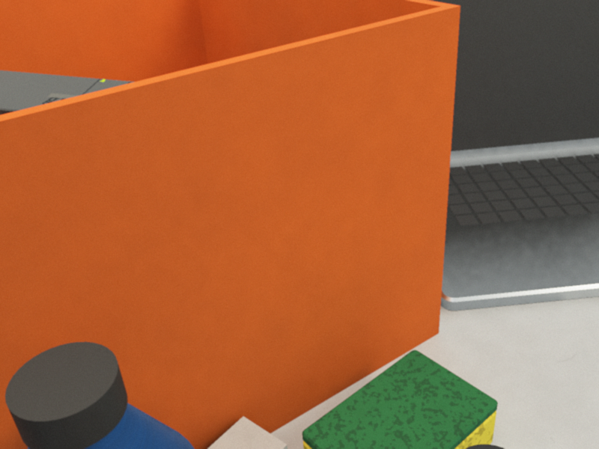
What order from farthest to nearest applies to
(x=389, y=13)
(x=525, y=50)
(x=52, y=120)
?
(x=525, y=50)
(x=389, y=13)
(x=52, y=120)

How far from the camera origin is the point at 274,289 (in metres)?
0.316

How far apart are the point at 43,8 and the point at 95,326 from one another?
1.031ft

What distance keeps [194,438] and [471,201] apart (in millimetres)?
341

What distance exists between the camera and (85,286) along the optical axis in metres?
0.252

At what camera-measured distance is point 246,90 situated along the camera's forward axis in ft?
0.854

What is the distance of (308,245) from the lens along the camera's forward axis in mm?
318

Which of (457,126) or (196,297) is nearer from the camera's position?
(196,297)

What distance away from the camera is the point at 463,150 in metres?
0.633

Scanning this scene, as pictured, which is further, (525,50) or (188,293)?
(525,50)

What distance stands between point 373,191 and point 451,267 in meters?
0.169

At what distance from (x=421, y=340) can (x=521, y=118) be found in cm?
31.5

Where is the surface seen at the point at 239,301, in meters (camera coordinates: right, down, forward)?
(-0.030, 0.039, 0.305)

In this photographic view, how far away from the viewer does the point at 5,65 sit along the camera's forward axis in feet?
1.541

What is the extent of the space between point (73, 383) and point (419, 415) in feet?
0.687

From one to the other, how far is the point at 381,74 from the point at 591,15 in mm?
403

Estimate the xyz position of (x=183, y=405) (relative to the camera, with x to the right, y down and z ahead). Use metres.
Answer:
(-0.059, 0.093, 0.311)

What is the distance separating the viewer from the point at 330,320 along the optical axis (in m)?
0.352

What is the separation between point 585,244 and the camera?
487 millimetres

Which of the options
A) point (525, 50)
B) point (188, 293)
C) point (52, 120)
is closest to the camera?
point (52, 120)

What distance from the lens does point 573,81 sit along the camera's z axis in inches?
24.22

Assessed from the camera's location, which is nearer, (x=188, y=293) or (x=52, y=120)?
(x=52, y=120)

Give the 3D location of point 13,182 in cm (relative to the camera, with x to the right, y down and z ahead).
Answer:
(-10.3, -1.5, 21.9)
